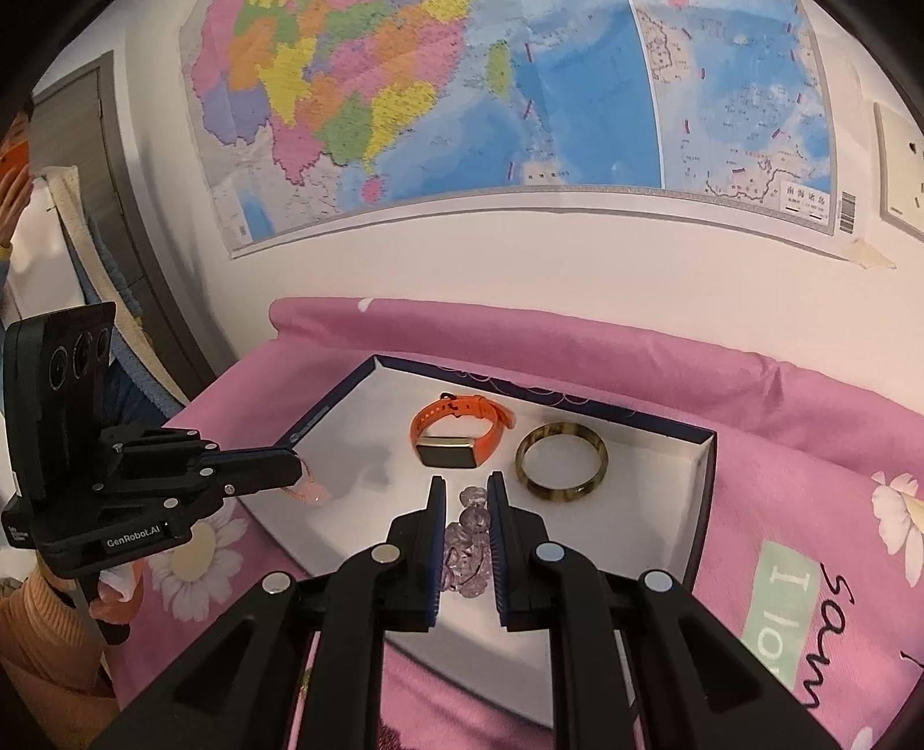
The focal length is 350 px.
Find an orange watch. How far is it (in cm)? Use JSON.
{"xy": [438, 452], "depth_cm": 23.7}
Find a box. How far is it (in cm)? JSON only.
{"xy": [646, 517], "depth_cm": 18.4}
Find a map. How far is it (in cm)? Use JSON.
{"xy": [325, 110], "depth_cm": 26.8}
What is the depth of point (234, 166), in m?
0.408
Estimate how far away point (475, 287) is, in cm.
33.4
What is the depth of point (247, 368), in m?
0.461
